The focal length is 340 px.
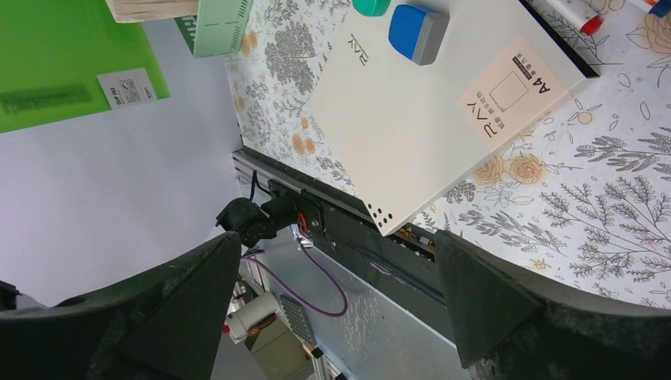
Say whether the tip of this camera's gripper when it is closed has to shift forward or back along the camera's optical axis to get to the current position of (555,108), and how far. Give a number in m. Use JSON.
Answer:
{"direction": "forward", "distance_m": 0.111}

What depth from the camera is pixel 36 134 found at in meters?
0.656

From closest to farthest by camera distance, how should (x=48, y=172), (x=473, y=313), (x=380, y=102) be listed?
(x=473, y=313)
(x=380, y=102)
(x=48, y=172)

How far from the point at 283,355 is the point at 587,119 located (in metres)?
2.774

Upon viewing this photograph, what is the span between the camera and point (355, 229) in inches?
22.40

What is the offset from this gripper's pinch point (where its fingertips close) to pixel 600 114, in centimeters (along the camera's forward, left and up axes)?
(9.9, -19.4, 7.7)

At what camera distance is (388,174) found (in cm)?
43.5

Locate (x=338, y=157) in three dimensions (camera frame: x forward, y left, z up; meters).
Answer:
(0.518, 0.001, 0.054)

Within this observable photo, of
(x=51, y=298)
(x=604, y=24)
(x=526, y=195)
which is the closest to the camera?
(x=604, y=24)

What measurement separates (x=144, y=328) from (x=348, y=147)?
0.425m

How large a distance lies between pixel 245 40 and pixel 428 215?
1.536ft

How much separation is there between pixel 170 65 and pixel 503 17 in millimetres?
725

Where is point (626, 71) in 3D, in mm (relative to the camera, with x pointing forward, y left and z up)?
(229, -195, 83)

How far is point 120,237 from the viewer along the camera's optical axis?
2.649 feet

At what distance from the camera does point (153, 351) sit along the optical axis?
3.17 inches

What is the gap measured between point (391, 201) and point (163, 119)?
2.007 ft

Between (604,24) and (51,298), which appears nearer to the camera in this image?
(604,24)

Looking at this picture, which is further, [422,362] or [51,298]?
[51,298]

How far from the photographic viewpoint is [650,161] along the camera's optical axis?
0.776 feet

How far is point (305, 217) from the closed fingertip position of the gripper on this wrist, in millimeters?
536

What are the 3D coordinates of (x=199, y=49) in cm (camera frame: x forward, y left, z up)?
(60.6, 24.9, 25.7)

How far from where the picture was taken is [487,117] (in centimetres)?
30.0

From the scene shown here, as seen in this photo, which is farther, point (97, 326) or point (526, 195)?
point (526, 195)

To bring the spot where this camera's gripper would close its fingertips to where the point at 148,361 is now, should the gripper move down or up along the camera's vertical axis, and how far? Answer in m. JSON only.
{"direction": "down", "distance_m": 0.020}

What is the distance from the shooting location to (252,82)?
0.671 m

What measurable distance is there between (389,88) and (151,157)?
64.4cm

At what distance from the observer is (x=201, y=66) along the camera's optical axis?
0.802 m
